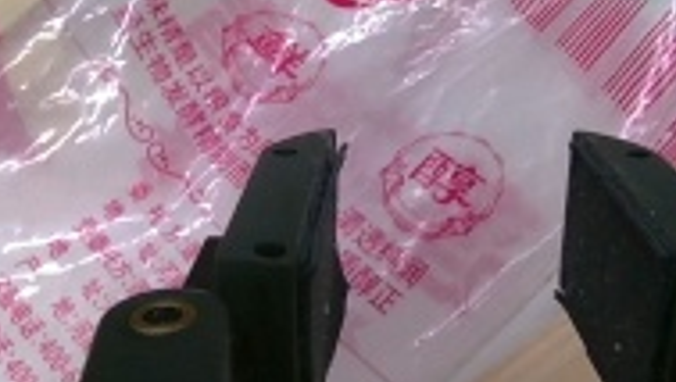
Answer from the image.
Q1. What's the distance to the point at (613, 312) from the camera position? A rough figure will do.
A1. 3 inches

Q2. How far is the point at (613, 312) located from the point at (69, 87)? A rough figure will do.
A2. 4 inches

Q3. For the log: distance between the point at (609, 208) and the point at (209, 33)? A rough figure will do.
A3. 3 inches

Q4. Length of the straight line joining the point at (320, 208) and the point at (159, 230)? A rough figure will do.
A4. 2 inches

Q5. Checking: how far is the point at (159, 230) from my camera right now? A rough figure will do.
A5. 5 inches

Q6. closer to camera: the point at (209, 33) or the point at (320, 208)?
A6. the point at (320, 208)

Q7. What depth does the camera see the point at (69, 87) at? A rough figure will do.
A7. 5 inches

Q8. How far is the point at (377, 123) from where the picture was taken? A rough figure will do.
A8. 5 inches

